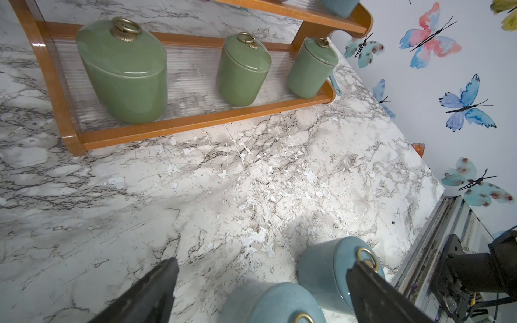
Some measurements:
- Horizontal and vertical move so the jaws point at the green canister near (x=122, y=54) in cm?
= 12.9 to the left, 9.7 up
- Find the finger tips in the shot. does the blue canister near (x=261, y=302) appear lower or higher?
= lower
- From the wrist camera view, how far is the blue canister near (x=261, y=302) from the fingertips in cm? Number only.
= 6.5
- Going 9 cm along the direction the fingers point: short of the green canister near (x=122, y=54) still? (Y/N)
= Y
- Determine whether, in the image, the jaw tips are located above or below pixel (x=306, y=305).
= above
